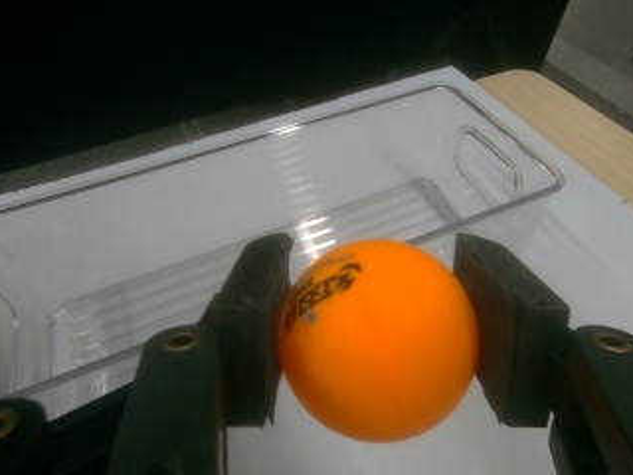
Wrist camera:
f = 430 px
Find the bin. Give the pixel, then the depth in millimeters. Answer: 212,218, 253 mm
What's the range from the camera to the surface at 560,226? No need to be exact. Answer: approx. 267 mm
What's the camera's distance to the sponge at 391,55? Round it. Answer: sponge not found
